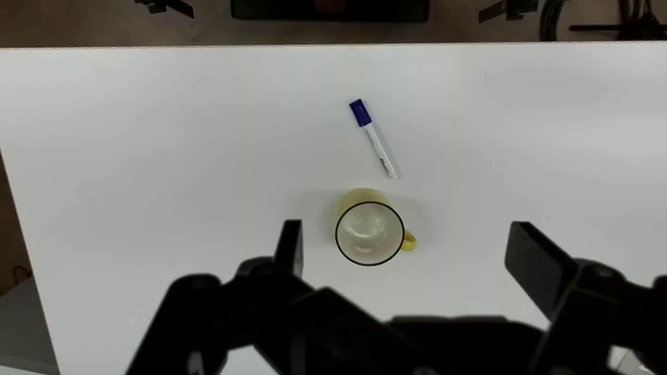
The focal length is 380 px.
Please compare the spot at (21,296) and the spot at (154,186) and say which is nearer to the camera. The spot at (154,186)
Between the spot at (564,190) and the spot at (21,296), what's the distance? 1350 mm
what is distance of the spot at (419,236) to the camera 622 mm
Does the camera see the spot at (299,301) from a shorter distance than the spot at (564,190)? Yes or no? Yes
